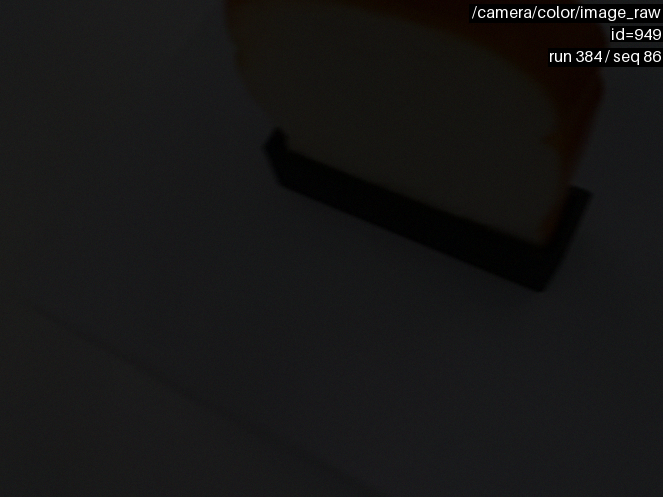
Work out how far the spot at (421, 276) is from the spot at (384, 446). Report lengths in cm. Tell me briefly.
About 10 cm.
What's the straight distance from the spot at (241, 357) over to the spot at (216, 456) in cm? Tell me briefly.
Roughly 6 cm.
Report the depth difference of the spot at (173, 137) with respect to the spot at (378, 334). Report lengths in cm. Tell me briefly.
7 cm farther.
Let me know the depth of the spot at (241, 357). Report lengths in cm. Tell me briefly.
About 37 cm.
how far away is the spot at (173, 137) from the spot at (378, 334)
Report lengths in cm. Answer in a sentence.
They're about 20 cm apart.
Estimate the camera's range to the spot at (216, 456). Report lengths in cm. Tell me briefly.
Depth: 35 cm.
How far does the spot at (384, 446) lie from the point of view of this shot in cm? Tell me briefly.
Maybe 34 cm.
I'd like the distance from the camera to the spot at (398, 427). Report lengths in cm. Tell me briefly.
Estimated at 34 cm.
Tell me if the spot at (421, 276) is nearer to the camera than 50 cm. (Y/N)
Y
